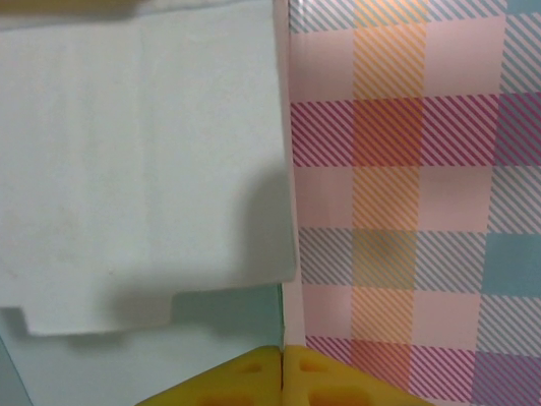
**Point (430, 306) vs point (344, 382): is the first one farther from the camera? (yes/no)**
yes

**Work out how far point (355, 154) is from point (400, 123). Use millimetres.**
69 mm

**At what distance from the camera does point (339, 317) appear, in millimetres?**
596 mm

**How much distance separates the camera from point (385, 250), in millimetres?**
557 mm

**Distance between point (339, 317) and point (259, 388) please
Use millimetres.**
554 mm

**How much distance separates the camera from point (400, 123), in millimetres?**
519 mm

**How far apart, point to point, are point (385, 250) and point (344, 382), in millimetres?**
509 mm

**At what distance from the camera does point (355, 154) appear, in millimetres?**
541 mm

